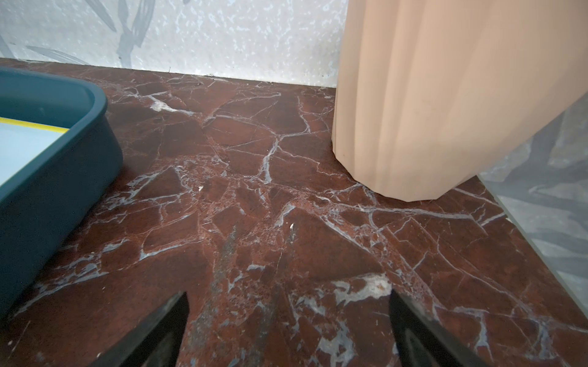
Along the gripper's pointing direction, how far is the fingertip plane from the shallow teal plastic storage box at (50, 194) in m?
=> about 0.059 meters
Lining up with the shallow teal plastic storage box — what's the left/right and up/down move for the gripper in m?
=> 0.163 meters left and 0.019 meters up
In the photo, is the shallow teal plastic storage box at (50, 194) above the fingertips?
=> yes
